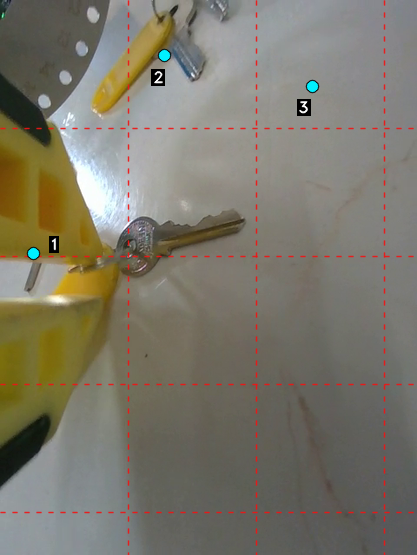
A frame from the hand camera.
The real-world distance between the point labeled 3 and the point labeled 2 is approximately 7.7 centimeters.
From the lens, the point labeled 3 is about 7.9 centimeters away.
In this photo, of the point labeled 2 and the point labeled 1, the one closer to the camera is the point labeled 1.
